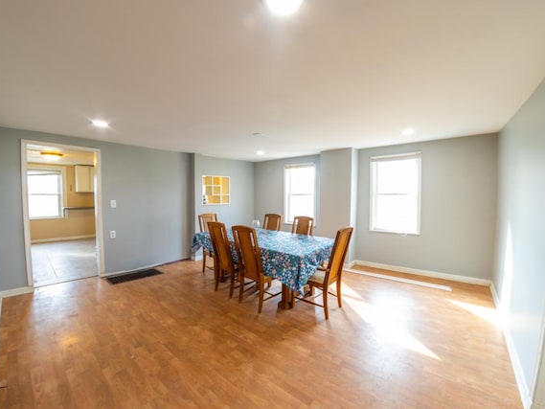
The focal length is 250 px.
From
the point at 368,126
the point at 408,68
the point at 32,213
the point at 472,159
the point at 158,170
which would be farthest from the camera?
the point at 32,213

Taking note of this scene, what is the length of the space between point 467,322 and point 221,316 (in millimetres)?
2736

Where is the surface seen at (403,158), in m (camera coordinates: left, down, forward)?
(-2.31, -0.81, 4.37)

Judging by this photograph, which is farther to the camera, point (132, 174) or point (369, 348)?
point (132, 174)

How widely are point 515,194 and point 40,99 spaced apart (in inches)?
183

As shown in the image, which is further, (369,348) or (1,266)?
(1,266)

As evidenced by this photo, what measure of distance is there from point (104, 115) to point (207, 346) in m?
2.64

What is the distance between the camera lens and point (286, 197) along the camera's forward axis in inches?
236

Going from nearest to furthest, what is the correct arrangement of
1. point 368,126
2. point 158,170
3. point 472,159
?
1. point 368,126
2. point 472,159
3. point 158,170

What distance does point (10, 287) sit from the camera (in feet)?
10.8

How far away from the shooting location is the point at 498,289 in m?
3.11

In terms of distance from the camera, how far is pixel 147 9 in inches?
44.0

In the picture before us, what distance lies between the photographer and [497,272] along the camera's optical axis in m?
3.28

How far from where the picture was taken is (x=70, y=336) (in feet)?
7.81

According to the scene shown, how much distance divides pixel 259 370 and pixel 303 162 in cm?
442

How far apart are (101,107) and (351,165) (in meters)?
3.81

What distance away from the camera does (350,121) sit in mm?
2900

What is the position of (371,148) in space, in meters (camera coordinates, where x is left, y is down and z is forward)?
(-1.86, -1.05, 4.66)

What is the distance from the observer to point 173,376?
189cm

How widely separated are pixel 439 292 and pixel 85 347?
428 centimetres

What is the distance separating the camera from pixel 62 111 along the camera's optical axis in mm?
2545

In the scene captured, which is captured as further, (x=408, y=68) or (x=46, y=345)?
(x=46, y=345)

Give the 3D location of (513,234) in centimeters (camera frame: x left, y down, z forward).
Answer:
(-242, 30, 250)
